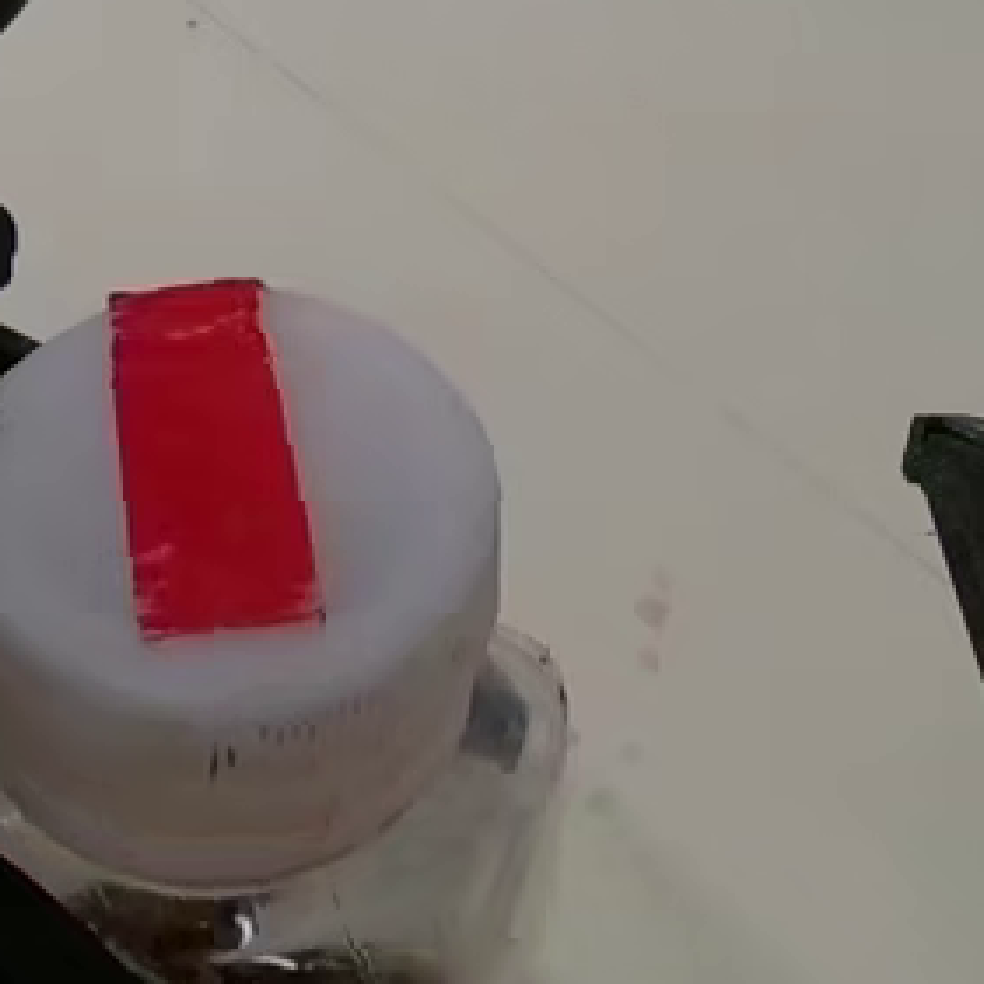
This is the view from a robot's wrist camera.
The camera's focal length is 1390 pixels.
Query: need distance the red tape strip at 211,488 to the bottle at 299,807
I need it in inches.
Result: The distance is about 1 in.
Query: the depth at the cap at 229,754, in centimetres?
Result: That's 9 cm.
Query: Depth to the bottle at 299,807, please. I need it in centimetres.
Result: Looks like 9 cm.
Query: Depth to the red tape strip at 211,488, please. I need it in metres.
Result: The camera is 0.10 m from the red tape strip at 211,488.
